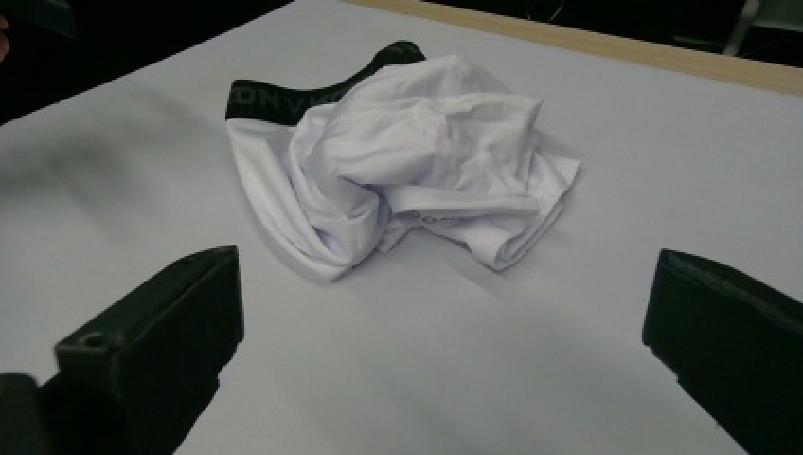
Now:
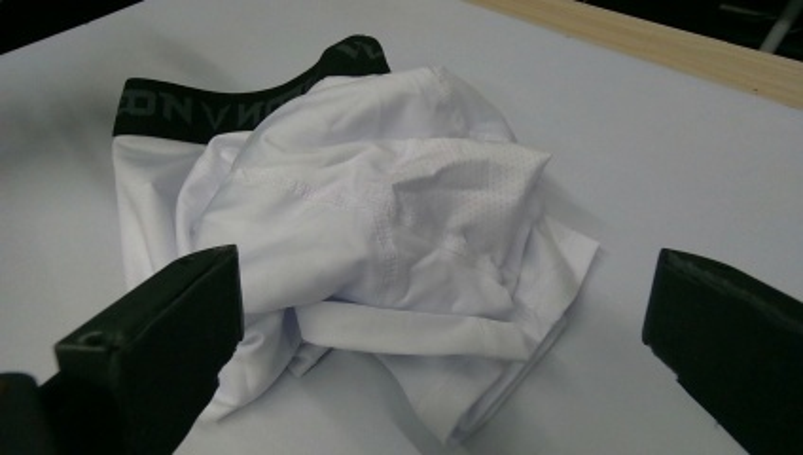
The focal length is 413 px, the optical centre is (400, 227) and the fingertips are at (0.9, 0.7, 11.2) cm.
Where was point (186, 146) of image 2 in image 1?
[275, 126]
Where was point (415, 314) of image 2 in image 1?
[465, 194]
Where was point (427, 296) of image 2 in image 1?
[471, 183]
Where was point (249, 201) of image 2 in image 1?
[353, 130]
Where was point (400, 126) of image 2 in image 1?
[440, 91]
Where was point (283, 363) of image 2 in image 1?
[376, 238]
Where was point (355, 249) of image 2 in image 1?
[428, 148]
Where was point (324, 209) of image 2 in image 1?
[404, 131]
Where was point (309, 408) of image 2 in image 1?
[396, 269]
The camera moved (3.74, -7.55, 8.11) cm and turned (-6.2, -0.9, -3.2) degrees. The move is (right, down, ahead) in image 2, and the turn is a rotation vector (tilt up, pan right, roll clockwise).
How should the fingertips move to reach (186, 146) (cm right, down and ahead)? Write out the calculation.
In image 1: (275, 126)
Lens distortion: small
With the camera's turn undone = (275, 126) rotated by (6.2, 0.9, 3.2) degrees = (285, 71)
Parallax in x = 285 − 186 = 99 px
Pixels from centre = 285 − 400 = -115 px
Depth = (focal length × move right − pixels from centre × move ahead) ÷ parallax = (413 × 3.74 − (-115) × 8.11) ÷ 99 = (1544.62 − (-932.65)) ÷ 99 = 2477.27 ÷ 99 = 25.0 cm
Right of the camera = (x − centre x) × depth ÷ focal length = (186 − 400) × 25.0 ÷ 413 = -13.0 cm
Down from the camera = (y − centre y) × depth ÷ focal length = (146 − 227) × 25.0 ÷ 413 = -4.9 cm
Offset = (right, down, depth) − fingertips = (-13.0, -4.9, 25.0) − (0.9, 0.7, 11.2) = (-13.9, -5.6, 13.8) cm
Between the fingers? no
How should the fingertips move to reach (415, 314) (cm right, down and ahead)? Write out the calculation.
In image 1: (465, 194)
Lens distortion: small
With the camera's turn undone = (465, 194) rotated by (6.2, 0.9, 3.2) degrees = (476, 152)
Parallax in y = 152 − 314 = -162 px
Pixels from centre = 152 − 227 = -75 px
Depth = (focal length × move down − pixels from centre × move ahead) ÷ parallax = (413 × (-7.55) − (-75) × 8.11) ÷ (-162) = (-3118.15 − (-608.25)) ÷ (-162) = -2509.9 ÷ (-162) = 15.5 cm
Right of the camera = (x − centre x) × depth ÷ focal length = (415 − 400) × 15.5 ÷ 413 = 0.6 cm
Down from the camera = (y − centre y) × depth ÷ focal length = (314 − 227) × 15.5 ÷ 413 = 3.3 cm
Offset = (right, down, depth) − fingertips = (0.6, 3.3, 15.5) − (0.9, 0.7, 11.2) = (-0.3, 2.6, 4.3) cm
Between the fingers? no
